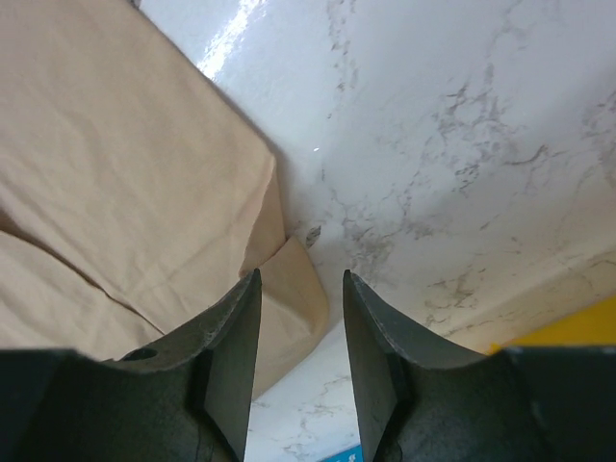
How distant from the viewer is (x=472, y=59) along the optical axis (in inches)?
5.13

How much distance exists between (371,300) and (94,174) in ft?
0.562

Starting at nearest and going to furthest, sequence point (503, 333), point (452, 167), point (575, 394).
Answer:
point (575, 394)
point (452, 167)
point (503, 333)

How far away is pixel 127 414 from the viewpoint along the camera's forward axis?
4.7 centimetres

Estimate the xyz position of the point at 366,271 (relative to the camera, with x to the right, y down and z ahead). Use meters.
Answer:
(0.029, 0.019, 0.182)

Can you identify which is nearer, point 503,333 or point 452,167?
point 452,167

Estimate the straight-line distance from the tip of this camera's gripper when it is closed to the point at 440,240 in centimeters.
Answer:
6.4

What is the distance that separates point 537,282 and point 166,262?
18.8 centimetres

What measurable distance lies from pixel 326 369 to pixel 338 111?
14.6cm

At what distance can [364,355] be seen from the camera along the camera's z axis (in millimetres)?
100

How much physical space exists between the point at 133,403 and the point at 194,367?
0.019 meters

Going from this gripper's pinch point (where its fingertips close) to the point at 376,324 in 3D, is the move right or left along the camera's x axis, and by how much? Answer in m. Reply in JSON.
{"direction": "right", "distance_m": 0.019}

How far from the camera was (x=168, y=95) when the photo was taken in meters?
0.171

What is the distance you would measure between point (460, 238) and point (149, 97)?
154 millimetres

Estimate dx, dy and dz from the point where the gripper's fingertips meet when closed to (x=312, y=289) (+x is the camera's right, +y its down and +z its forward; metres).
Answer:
(0.005, 0.008, 0.038)

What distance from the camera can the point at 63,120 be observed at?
195mm

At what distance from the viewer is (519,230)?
15.1 cm

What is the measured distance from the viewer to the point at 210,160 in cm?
17.9

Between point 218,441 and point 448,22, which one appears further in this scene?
point 448,22

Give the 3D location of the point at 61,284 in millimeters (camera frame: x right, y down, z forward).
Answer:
(-165, 35, 250)

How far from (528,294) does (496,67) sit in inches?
3.75

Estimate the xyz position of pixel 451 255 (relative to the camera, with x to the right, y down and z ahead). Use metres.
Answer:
(0.064, 0.010, 0.165)

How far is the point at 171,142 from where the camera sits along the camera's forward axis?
182mm

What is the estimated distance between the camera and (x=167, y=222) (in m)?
0.204

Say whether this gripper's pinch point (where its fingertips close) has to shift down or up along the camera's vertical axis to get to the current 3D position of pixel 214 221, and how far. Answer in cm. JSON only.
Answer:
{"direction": "up", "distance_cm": 2.6}

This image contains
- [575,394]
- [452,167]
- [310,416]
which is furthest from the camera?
[310,416]

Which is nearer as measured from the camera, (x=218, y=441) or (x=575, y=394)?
(x=575, y=394)
